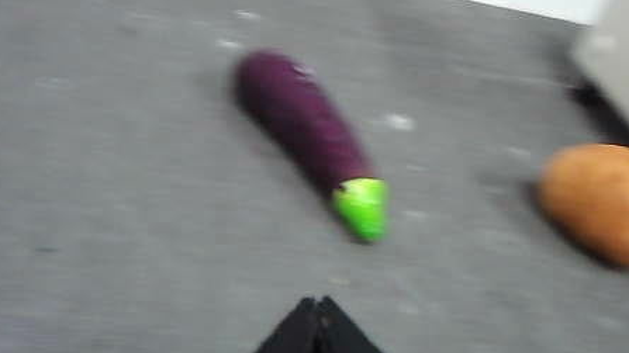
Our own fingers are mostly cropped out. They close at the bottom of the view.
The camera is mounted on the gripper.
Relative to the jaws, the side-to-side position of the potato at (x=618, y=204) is 7 in to the right.
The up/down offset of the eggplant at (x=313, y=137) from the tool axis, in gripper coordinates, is 1 in down.
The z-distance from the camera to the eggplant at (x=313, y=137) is 14 in.
